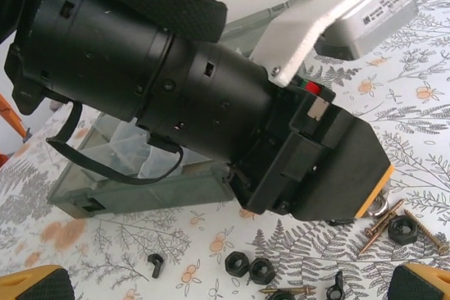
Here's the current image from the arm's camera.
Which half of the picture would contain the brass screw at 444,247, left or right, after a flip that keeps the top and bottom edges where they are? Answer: left
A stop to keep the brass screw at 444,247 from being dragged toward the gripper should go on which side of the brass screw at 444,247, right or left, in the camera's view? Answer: left
